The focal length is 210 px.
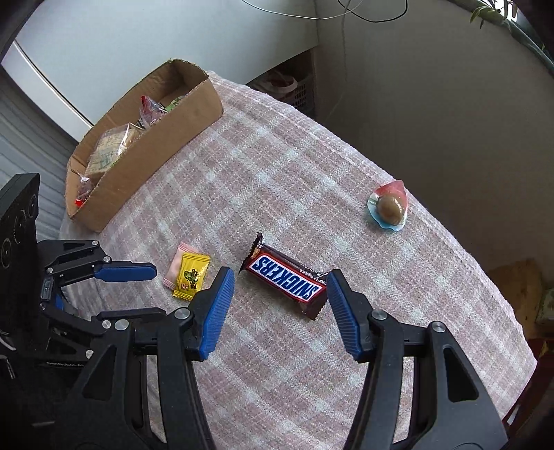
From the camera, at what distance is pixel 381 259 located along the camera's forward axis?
0.546 ft

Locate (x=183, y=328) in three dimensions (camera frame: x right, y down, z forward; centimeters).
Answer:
(-3.6, 4.2, 6.8)

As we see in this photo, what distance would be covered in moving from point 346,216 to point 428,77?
17.28 inches

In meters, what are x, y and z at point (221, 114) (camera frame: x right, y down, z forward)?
(-0.075, -0.138, 0.252)

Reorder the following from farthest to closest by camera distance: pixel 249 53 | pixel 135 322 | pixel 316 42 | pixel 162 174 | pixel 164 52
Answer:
pixel 316 42 → pixel 249 53 → pixel 164 52 → pixel 162 174 → pixel 135 322

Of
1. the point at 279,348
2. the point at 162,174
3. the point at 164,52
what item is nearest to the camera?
the point at 279,348

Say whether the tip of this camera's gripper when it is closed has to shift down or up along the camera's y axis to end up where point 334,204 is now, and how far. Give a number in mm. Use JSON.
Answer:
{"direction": "up", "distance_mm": 50}

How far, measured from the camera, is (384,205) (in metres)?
0.17

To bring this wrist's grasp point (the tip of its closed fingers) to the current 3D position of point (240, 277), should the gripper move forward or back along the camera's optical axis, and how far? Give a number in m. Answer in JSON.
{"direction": "forward", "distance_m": 0.053}

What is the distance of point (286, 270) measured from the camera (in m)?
0.16

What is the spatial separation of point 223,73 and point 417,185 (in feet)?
2.19

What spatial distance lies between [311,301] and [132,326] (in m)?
0.13

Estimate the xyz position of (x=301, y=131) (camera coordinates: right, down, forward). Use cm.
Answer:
(2.5, -9.7, 22.1)

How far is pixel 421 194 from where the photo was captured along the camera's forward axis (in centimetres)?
61.6

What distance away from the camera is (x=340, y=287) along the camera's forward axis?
9.7cm

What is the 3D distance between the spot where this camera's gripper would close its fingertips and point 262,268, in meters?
0.04

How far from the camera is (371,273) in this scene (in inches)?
6.48

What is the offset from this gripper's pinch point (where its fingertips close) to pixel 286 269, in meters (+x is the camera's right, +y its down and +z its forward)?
(0.005, 0.002, 0.030)

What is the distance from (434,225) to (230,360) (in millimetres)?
229

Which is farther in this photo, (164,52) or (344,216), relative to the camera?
(164,52)

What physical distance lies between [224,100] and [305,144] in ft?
0.48

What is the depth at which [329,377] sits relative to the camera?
0.463 ft

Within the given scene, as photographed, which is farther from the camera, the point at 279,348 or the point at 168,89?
the point at 168,89

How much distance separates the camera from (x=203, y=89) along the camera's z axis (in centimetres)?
20.0

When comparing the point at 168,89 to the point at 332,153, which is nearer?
the point at 332,153

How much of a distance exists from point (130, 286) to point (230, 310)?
0.13 m

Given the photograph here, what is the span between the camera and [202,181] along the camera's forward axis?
22.2 centimetres
